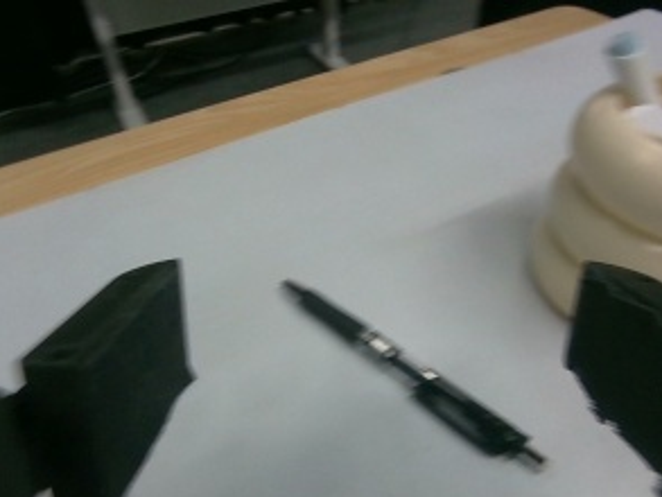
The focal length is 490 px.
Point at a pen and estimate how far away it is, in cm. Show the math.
Position in the image: (412, 373)
Edge pixels: (286, 291), (538, 467)
Apparent size = sqrt((538 - 286)**2 + (467 - 291)**2) = 307 px
Real size ~ 14.4 cm
Depth = focal length * real size / apparent size = 490 * 14.4 / 307 = 23.0 cm
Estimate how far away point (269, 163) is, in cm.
34.7
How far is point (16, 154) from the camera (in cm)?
150.4
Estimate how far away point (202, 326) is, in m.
0.25
